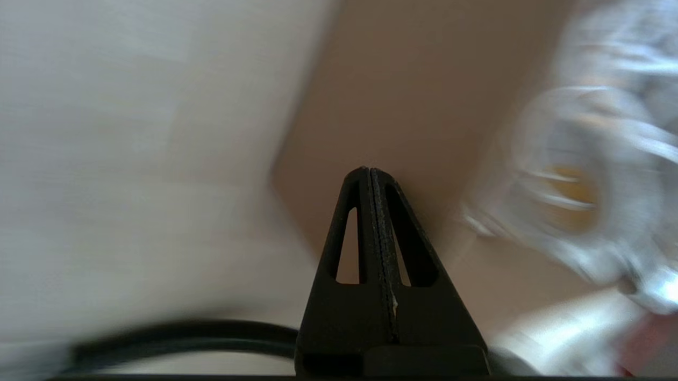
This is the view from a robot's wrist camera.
What's the depth of the spot at pixel column 214, row 109 in this frame, in centimetres?
=> 16.8 cm
Estimate how far from the lens the spot at pixel column 265, row 92 is. (Unit: centimetres)
=> 17.5 cm
How far is the spot at pixel column 154, row 169 located from the spot at pixel column 296, row 271, in centimetres?
=> 12.3 cm
Checking: how far is the spot at pixel column 124, row 106 from my camera right now, in centimetres?
=> 15.0 cm
Say the depth of the spot at pixel column 66, row 321. (Unit: centimetres)
=> 18.9 cm
